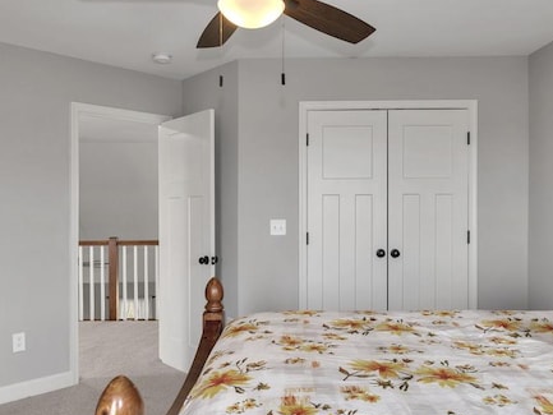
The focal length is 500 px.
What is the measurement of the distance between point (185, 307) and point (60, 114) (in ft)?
5.84

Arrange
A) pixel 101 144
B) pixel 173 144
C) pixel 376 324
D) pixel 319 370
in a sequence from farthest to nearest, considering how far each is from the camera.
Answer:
pixel 101 144 → pixel 173 144 → pixel 376 324 → pixel 319 370

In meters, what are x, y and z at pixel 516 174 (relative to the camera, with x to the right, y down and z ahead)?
(1.80, -0.25, 3.73)

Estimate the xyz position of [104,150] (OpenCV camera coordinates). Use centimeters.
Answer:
(-273, -91, 787)

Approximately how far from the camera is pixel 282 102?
3785 mm

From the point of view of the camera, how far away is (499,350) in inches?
69.1

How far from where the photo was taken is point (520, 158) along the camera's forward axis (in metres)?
3.73

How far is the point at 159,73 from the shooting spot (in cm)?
417

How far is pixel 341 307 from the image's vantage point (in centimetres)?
381

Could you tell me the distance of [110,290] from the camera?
19.4 feet

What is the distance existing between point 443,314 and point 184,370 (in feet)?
8.22

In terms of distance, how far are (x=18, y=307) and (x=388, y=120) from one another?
300 cm

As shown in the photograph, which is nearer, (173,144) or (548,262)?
(548,262)

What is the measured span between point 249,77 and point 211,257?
139cm

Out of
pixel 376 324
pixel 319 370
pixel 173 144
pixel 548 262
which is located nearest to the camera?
pixel 319 370

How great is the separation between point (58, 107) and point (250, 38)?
5.09 feet

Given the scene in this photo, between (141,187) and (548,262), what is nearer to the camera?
(548,262)

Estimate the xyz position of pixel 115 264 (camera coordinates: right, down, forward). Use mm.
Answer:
(-1924, 684, 5997)

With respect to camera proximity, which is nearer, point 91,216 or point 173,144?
point 173,144

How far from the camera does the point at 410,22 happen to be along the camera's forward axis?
3039 millimetres

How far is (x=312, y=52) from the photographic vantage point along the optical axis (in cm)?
363

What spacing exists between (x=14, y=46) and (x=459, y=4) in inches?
116

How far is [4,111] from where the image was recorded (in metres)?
3.45
